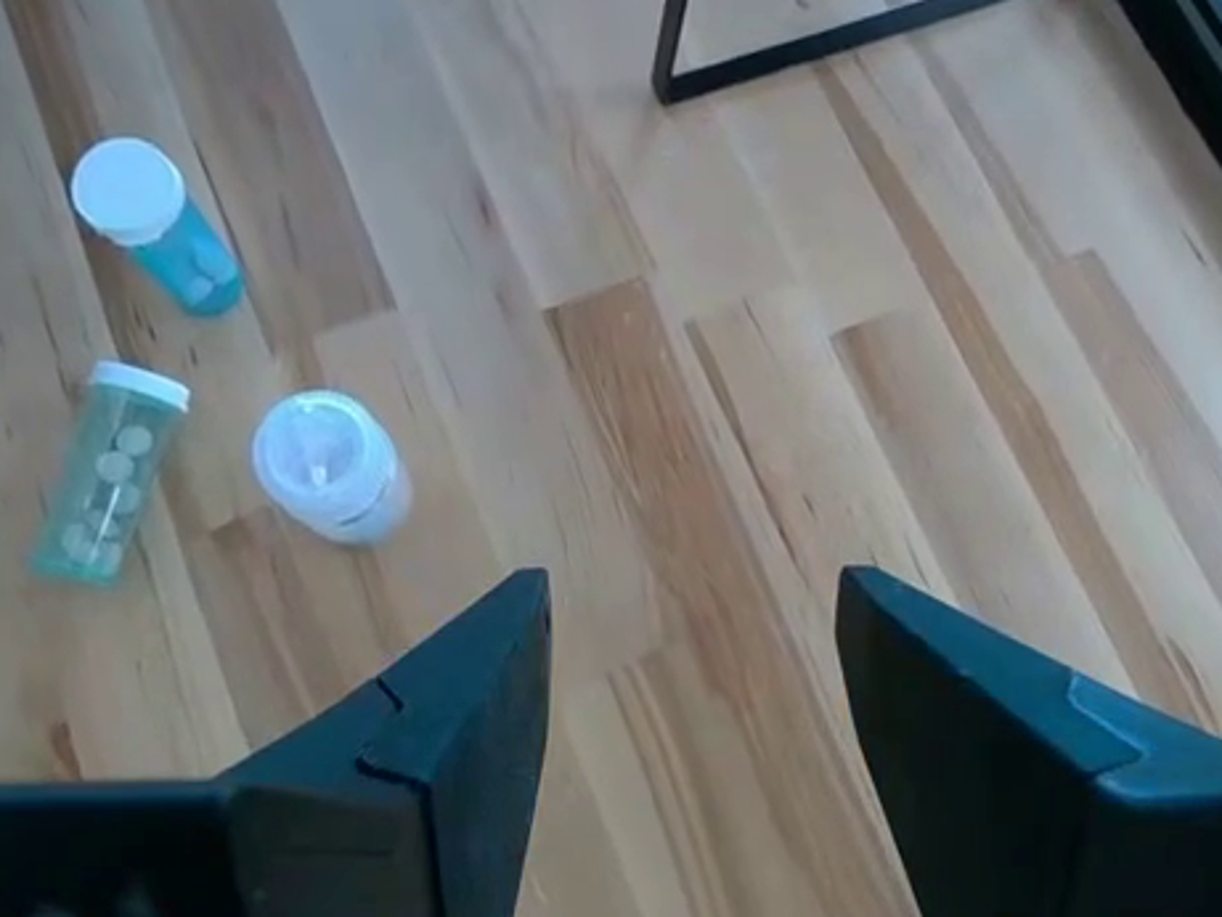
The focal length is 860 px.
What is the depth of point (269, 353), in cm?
27.9
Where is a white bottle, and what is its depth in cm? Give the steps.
Pixel: (327, 467)
Edges: (286, 514), (378, 422)
Apparent span = √((378 - 286)² + (514 - 422)²) = 130 px
Actual span ≈ 3.2 cm
Distance from the camera = focal length · actual span / apparent span = 860 · 3.2 / 130 = 21.2 cm
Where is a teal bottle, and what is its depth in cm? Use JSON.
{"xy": [99, 473], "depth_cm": 25.3}
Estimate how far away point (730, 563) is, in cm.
28.1
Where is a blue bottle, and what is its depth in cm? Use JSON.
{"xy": [160, 226], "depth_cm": 22.6}
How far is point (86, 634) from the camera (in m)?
0.253
